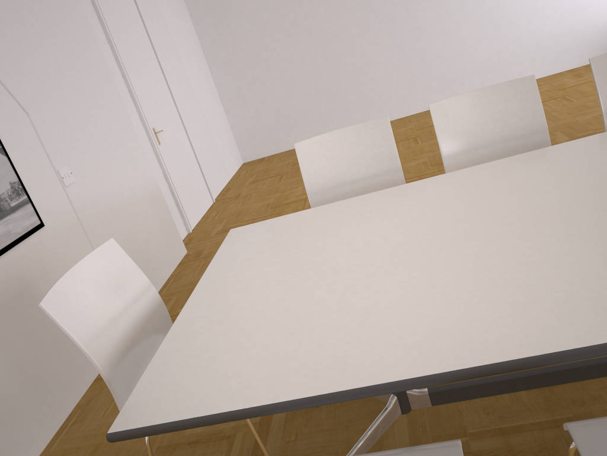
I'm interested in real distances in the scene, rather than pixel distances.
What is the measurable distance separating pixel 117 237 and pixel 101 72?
4.15 feet

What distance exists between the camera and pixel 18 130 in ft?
9.38

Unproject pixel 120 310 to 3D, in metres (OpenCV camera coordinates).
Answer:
(-0.64, 0.32, 1.83)

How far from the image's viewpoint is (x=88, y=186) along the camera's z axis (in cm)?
335

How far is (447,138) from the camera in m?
2.43

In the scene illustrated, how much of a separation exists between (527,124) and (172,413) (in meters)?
1.95

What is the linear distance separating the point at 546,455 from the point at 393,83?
18.3ft

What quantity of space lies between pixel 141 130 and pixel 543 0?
4.82 metres

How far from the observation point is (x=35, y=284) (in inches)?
106

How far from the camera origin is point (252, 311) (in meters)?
1.54

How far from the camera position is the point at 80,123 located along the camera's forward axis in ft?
11.3

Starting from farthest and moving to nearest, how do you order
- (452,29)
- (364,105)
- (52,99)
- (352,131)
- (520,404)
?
(364,105)
(452,29)
(52,99)
(352,131)
(520,404)

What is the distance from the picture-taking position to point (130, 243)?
144 inches

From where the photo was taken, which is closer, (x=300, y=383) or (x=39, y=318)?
(x=300, y=383)

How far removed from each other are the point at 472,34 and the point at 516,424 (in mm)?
5563

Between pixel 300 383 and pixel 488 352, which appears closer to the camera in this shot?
pixel 488 352

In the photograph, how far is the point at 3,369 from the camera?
2.38m

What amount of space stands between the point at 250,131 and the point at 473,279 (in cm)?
601

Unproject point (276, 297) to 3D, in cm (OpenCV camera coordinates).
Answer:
(-8, 24, 157)

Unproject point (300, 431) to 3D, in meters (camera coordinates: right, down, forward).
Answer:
(-0.01, 0.84, 2.07)

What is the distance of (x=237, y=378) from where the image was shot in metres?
1.24

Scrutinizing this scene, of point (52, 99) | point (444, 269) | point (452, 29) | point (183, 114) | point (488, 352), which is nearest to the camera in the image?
point (488, 352)

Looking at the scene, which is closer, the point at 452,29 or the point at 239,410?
the point at 239,410
